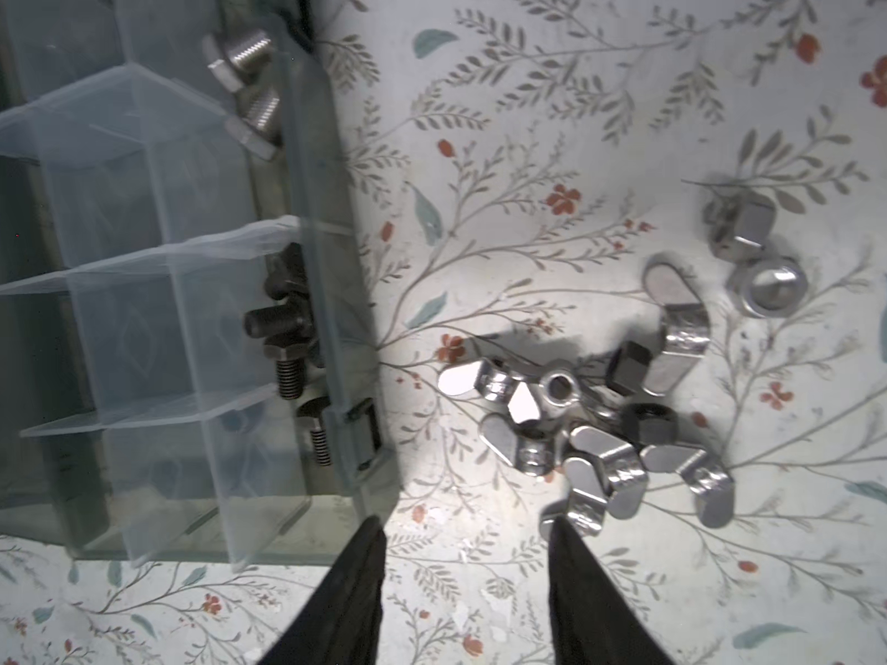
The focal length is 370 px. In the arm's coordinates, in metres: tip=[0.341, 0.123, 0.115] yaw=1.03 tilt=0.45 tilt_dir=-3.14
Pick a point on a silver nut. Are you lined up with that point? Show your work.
Silver nut: at (742, 225)
Going straight down, the gripper lands at: (509, 415)
Gap right in the picture ≈ 0.091 m
Gap up in the picture ≈ 0.081 m
Picture right, in the arm's axes = (cos(yaw), sin(yaw)) = (cos(1.03), sin(1.03)) = (0.515, 0.857)
Picture up, in the arm's axes = (-sin(yaw), cos(yaw)) = (-0.857, 0.515)
Move = gap right × picture right + gap up × picture up = 0.091 × (0.515, 0.857) + 0.081 × (-0.857, 0.515) = (-0.023, 0.120) m
Goal = tip + move = (0.341, 0.123) + (-0.023, 0.120) = (0.318, 0.243) m
Length of the move = √((-0.023)² + 0.120²) = 0.122 m
Lined up (within 0.02 m)? 0.122 ≥ 0.02, so no
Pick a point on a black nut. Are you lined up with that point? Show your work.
Black nut: at (627, 368)
Going straight down, the gripper lands at: (509, 415)
Gap right in the picture ≈ 0.053 m
Gap up in the picture ≈ 0.027 m
Picture right, in the arm's axes = (cos(yaw), sin(yaw)) = (cos(1.03), sin(1.03)) = (0.515, 0.857)
Picture up, in the arm's axes = (-sin(yaw), cos(yaw)) = (-0.857, 0.515)
Move = gap right × picture right + gap up × picture up = 0.053 × (0.515, 0.857) + 0.027 × (-0.857, 0.515) = (0.004, 0.059) m
Goal = tip + move = (0.341, 0.123) + (0.004, 0.059) = (0.345, 0.182) m
Length of the move = √(0.004² + 0.059²) = 0.059 m
Lined up (within 0.02 m)? 0.059 ≥ 0.02, so no
